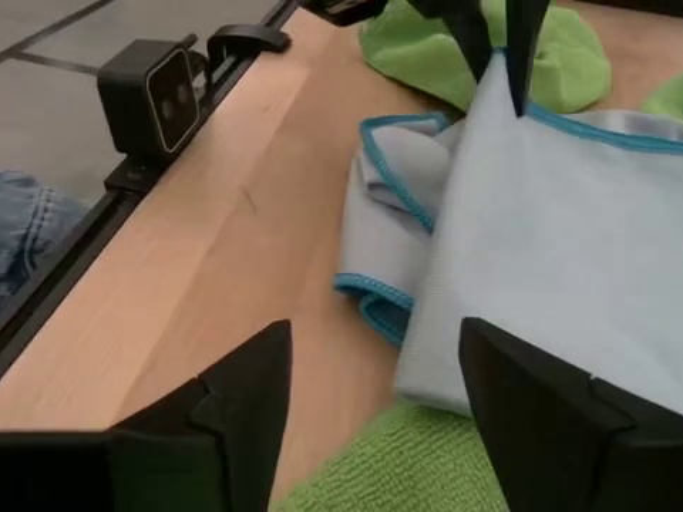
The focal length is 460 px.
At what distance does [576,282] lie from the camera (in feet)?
0.607

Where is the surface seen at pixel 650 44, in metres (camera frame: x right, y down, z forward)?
(0.298, -0.204, 0.447)

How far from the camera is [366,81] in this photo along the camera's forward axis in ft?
1.106

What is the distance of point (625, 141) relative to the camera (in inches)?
9.33

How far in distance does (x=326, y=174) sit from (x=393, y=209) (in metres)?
0.061

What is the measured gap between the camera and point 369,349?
183 millimetres

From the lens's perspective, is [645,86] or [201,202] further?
[645,86]

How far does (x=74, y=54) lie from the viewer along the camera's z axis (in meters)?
1.945

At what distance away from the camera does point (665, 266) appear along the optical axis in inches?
7.79

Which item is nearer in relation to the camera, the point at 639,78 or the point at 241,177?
the point at 241,177

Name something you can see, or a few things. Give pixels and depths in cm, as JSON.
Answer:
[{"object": "green towel", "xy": [421, 462], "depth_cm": 13.3}]

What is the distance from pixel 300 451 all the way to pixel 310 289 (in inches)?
2.74

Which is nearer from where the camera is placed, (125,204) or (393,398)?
(393,398)

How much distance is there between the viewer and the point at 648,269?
0.196 m

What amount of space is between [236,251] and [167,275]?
0.107 feet

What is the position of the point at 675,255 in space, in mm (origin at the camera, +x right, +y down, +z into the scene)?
(146, 0, 203)

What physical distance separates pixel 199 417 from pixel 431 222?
15.5cm

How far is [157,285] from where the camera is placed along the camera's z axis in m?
0.193
